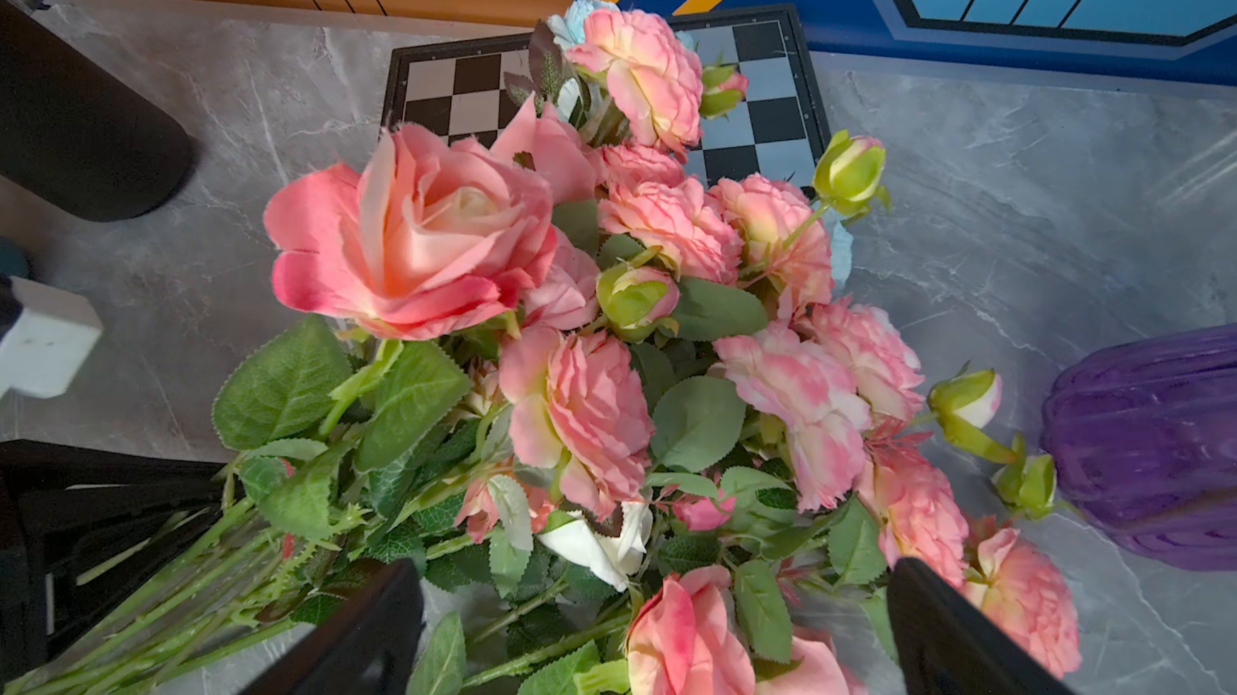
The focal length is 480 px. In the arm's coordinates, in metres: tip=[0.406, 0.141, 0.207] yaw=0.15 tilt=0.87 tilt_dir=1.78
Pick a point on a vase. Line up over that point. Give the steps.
Vase: at (1194, 436)
Going straight down, the gripper lands at: (675, 553)
Error right in the image ≈ 0.225 m
Error up in the image ≈ 0.047 m
Image right, in the arm's axes = (cos(yaw), sin(yaw)) = (cos(0.15), sin(0.15)) = (0.989, 0.149)
Image up, in the arm's axes = (-sin(yaw), cos(yaw)) = (-0.149, 0.989)
Move = error right * image right + error up * image up = 0.225 * (0.989, 0.149) + 0.047 * (-0.149, 0.989) = (0.216, 0.080) m
Target = tip + move = (0.406, 0.141) + (0.216, 0.080) = (0.622, 0.221) m
Distance to move = sqrt(0.216^2 + 0.080^2) = 0.230 m
Lined up already (within 0.02 m)? 0.230 >= 0.02, so no
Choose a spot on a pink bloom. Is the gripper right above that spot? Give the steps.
Pink bloom: at (789, 377)
Going straight down, the gripper lands at: (675, 553)
Error right in the image ≈ 0.047 m
Error up in the image ≈ 0.061 m
Image right, in the arm's axes = (cos(yaw), sin(yaw)) = (cos(0.15), sin(0.15)) = (0.989, 0.149)
Image up, in the arm's axes = (-sin(yaw), cos(yaw)) = (-0.149, 0.989)
Move = error right * image right + error up * image up = 0.047 * (0.989, 0.149) + 0.061 * (-0.149, 0.989) = (0.037, 0.067) m
Target = tip + move = (0.406, 0.141) + (0.037, 0.067) = (0.443, 0.208) m
Distance to move = sqrt(0.037^2 + 0.067^2) = 0.077 m
Lined up (within 0.02 m)? 0.077 >= 0.02, so no
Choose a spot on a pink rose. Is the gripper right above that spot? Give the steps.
Pink rose: at (415, 247)
Going straight down, the gripper lands at: (675, 553)
Error right in the image ≈ -0.061 m
Error up in the image ≈ 0.071 m
Image right, in the arm's axes = (cos(yaw), sin(yaw)) = (cos(0.15), sin(0.15)) = (0.989, 0.149)
Image up, in the arm's axes = (-sin(yaw), cos(yaw)) = (-0.149, 0.989)
Move = error right * image right + error up * image up = -0.061 * (0.989, 0.149) + 0.071 * (-0.149, 0.989) = (-0.071, 0.061) m
Target = tip + move = (0.406, 0.141) + (-0.071, 0.061) = (0.335, 0.202) m
Distance to move = sqrt((-0.071)^2 + 0.061^2) = 0.094 m
Lined up (within 0.02 m)? 0.094 >= 0.02, so no
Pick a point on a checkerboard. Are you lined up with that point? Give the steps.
Checkerboard: at (444, 88)
Going straight down, the gripper lands at: (675, 553)
Error right in the image ≈ -0.170 m
Error up in the image ≈ 0.293 m
Image right, in the arm's axes = (cos(yaw), sin(yaw)) = (cos(0.15), sin(0.15)) = (0.989, 0.149)
Image up, in the arm's axes = (-sin(yaw), cos(yaw)) = (-0.149, 0.989)
Move = error right * image right + error up * image up = -0.170 * (0.989, 0.149) + 0.293 * (-0.149, 0.989) = (-0.212, 0.264) m
Target = tip + move = (0.406, 0.141) + (-0.212, 0.264) = (0.194, 0.405) m
Distance to move = sqrt((-0.212)^2 + 0.264^2) = 0.339 m
Lined up (within 0.02 m)? 0.339 >= 0.02, so no
